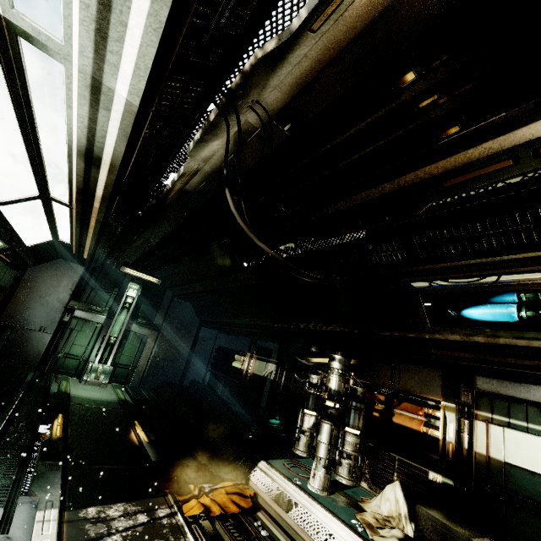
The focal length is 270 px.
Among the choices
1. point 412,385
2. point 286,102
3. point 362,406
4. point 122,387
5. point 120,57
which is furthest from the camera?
point 122,387

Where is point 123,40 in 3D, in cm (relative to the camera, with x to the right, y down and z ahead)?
(-95, -149, 175)

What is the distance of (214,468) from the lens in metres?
5.77

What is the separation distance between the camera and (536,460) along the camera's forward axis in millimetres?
3986

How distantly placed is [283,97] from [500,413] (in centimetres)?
576

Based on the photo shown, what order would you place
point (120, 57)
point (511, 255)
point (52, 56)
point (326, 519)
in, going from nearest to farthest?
point (120, 57)
point (52, 56)
point (511, 255)
point (326, 519)

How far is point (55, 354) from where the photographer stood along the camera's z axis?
32.8ft

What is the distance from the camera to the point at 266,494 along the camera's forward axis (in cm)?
491

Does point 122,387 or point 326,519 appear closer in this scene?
point 326,519

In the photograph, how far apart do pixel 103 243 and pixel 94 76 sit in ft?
19.9

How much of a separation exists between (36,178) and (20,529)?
4.39 m

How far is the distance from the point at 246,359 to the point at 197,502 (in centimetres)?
668

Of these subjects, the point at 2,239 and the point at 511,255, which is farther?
the point at 2,239

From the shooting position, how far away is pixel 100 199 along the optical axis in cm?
421

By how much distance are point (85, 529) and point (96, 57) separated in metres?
4.88

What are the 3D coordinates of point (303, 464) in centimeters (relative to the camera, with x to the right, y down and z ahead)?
(73, 435, 607)

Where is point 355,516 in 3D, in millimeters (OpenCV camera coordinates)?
(1322, 3823, 4211)

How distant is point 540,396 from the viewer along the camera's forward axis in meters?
4.18

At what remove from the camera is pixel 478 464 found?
14.6ft

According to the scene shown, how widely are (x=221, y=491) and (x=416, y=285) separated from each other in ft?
16.9

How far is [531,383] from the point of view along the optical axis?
4.31m

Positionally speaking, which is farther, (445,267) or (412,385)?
(412,385)

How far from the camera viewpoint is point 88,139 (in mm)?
2855
